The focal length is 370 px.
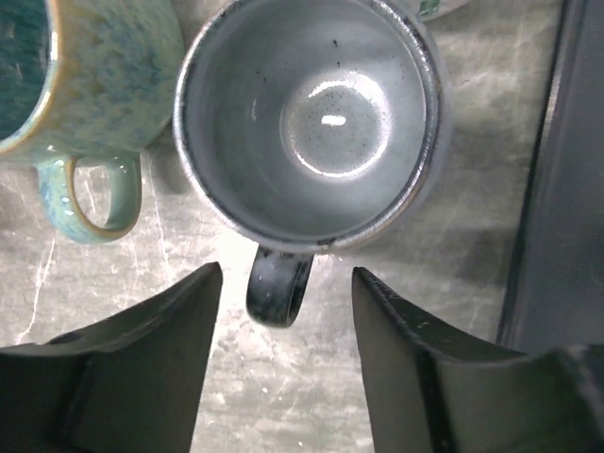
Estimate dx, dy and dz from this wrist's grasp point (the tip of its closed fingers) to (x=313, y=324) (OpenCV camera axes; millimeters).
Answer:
(14, 39, 70)

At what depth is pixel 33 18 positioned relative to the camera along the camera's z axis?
186mm

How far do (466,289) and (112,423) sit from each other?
0.581 feet

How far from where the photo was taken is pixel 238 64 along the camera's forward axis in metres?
0.13

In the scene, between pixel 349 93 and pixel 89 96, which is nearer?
pixel 89 96

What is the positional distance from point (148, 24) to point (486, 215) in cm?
17.8

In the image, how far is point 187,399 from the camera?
101 millimetres

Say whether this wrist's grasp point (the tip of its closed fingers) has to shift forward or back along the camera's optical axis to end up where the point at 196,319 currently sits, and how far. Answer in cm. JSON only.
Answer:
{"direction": "back", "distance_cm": 4.1}

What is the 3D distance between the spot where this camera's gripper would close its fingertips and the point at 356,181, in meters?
0.07

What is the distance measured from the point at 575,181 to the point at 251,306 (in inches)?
6.22

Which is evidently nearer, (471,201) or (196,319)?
(196,319)

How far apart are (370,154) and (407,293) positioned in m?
0.08

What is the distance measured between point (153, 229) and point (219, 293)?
0.349ft

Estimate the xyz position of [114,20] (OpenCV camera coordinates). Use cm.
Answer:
(-7.0, -7.8, 13.7)

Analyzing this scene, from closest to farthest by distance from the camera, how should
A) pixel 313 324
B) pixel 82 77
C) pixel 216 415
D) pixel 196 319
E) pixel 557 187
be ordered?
pixel 196 319 → pixel 82 77 → pixel 557 187 → pixel 313 324 → pixel 216 415

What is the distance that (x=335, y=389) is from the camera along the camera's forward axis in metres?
0.23

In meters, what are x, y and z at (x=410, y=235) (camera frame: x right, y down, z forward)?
(0.057, 0.003, 0.194)

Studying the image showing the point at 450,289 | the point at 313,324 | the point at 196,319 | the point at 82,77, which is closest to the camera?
the point at 196,319

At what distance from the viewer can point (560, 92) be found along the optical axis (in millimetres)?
157

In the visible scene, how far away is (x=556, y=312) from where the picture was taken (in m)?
0.18

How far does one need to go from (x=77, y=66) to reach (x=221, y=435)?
0.24 meters

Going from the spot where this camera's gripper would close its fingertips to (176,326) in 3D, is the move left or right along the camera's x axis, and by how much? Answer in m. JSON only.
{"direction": "left", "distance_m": 0.025}

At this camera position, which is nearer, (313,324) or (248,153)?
(248,153)

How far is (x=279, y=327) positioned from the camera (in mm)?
143

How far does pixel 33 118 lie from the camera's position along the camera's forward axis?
0.423ft

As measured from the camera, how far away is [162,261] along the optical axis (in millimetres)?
234

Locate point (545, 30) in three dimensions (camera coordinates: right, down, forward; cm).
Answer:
(10.7, -8.6, 15.9)
